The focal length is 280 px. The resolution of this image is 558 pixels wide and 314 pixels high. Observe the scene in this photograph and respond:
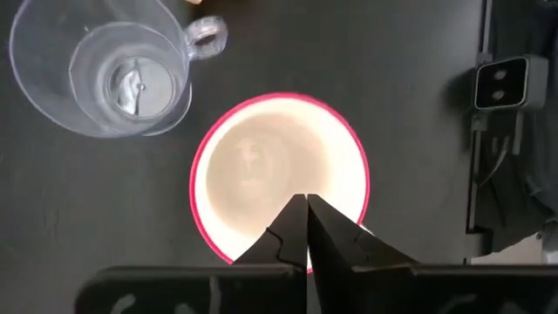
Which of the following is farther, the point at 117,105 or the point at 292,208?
the point at 117,105

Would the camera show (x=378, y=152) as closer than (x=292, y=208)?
No

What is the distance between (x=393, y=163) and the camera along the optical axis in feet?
0.86

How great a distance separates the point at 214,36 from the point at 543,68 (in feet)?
0.91

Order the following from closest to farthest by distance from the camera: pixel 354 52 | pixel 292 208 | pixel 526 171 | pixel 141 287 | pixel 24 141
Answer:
1. pixel 141 287
2. pixel 292 208
3. pixel 24 141
4. pixel 354 52
5. pixel 526 171

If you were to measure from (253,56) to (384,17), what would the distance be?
5.05 inches

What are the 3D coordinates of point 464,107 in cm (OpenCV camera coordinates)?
(18.2, -5.2, 27.9)

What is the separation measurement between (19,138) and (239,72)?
158 mm

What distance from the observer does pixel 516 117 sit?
25.8 cm

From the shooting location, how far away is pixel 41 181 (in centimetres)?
19.4

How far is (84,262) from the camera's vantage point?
202 millimetres

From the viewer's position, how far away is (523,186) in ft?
1.84

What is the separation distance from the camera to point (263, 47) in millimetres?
229

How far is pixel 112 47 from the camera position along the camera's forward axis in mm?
201

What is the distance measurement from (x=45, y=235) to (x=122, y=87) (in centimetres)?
11.6

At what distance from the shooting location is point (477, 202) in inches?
11.51

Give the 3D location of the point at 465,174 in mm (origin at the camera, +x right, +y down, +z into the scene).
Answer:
(185, 14, 282)

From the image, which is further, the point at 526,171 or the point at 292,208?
the point at 526,171

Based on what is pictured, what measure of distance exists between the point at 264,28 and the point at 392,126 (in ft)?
0.47

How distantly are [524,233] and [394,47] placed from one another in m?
0.57

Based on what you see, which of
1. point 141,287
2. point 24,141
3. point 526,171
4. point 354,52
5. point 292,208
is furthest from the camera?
point 526,171

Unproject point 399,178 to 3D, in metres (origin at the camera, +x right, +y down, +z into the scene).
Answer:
(0.111, 0.017, 0.264)

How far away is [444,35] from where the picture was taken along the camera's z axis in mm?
271
